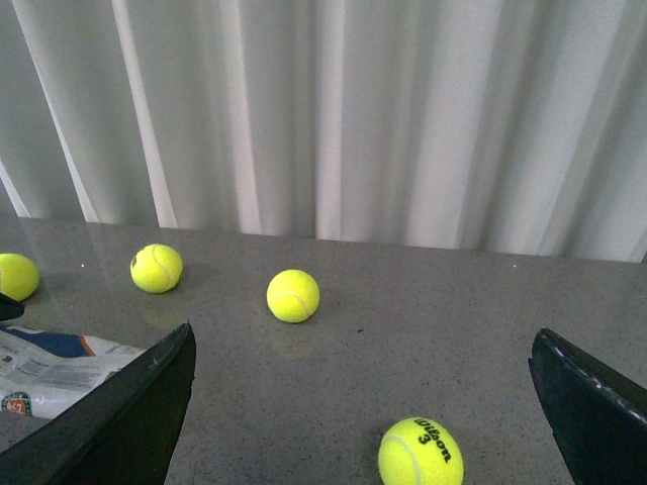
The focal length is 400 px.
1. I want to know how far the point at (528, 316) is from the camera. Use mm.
About 543 millimetres from the camera.
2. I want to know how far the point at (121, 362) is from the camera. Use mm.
About 387 millimetres from the camera.
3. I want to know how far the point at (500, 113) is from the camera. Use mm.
About 599 millimetres from the camera.
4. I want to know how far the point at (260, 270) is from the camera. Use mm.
About 625 millimetres from the camera.
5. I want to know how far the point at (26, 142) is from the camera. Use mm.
About 674 millimetres from the camera.
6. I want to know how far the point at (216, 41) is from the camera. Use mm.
About 576 millimetres from the camera.
